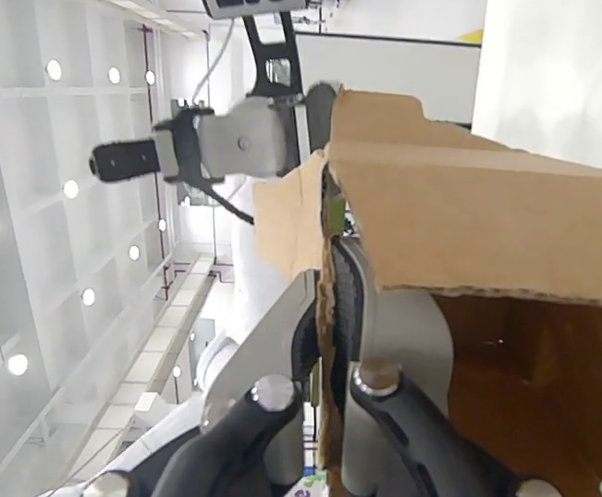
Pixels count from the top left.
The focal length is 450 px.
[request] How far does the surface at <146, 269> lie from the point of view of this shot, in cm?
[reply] 735.7 cm
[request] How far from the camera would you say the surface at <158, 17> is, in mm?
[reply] 6721 mm
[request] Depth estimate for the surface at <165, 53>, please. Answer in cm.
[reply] 721.3 cm
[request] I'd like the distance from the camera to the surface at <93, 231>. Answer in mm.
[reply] 6406 mm
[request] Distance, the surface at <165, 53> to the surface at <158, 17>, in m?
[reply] 0.592 m
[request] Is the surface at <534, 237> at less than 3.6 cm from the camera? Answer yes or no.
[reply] No
